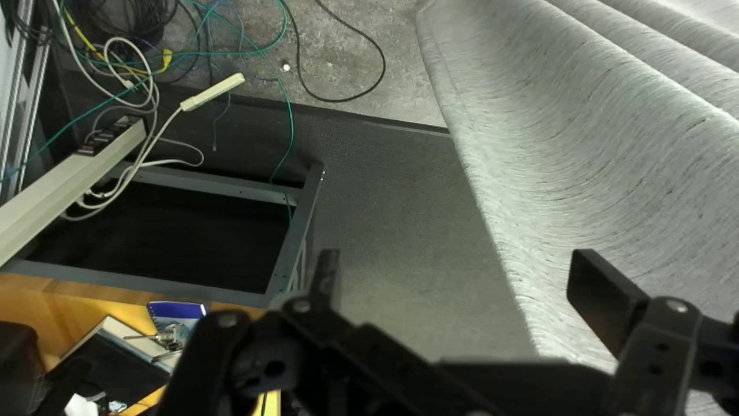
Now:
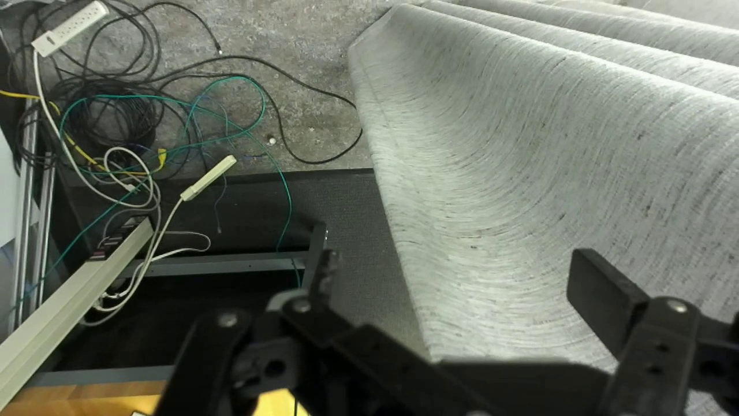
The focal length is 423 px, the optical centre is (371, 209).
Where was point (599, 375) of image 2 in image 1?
on the gripper
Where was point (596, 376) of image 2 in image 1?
on the gripper
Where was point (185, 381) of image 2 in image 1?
on the gripper
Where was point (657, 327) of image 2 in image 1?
on the gripper
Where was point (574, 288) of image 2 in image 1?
on the gripper
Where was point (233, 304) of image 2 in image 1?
[218, 226]
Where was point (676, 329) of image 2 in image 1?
on the gripper
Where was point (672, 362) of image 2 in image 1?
on the gripper
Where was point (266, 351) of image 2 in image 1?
on the gripper
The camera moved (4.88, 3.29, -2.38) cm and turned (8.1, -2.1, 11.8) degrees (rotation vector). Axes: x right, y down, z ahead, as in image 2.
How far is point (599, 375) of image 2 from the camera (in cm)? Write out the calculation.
Match in image 1: it moves with the camera, so can't triangulate
Depth ≈ 9.1 cm
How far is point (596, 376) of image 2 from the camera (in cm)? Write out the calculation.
Match in image 1: it moves with the camera, so can't triangulate
Depth ≈ 9.1 cm
